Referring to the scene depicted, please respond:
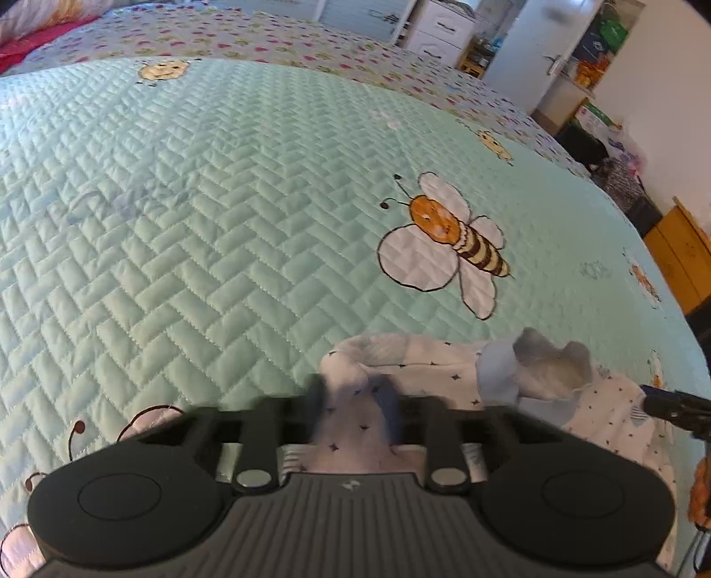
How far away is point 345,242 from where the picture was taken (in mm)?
235

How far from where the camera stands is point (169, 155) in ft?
0.757

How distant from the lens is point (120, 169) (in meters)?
0.205

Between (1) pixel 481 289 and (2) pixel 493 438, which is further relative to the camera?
(1) pixel 481 289

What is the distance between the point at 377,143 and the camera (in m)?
0.354

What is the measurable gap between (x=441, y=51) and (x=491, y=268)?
7.069ft

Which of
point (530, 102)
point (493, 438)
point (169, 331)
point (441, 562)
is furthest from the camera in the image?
point (530, 102)

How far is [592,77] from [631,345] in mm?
2530

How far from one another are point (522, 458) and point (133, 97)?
1.492 feet

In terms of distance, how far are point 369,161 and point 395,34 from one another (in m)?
1.980

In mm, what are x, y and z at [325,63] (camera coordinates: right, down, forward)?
(-50, -487, 545)

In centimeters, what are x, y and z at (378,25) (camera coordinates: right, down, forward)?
(17.6, -169.9, 149.8)

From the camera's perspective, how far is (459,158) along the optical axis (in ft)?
1.368

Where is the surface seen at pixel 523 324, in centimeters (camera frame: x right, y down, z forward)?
(14.7, 1.8, 25.4)

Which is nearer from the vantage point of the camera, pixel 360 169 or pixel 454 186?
pixel 360 169

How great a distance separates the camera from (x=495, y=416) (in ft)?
0.268

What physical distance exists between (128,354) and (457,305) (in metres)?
0.217

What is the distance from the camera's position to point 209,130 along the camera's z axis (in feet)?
0.874

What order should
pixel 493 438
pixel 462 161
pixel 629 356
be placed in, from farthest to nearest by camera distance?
pixel 462 161 → pixel 629 356 → pixel 493 438

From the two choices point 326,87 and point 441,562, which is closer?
point 441,562

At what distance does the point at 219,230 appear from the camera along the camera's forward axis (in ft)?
0.666

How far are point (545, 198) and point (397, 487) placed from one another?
568 millimetres

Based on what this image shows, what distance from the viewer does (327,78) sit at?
17.85 inches
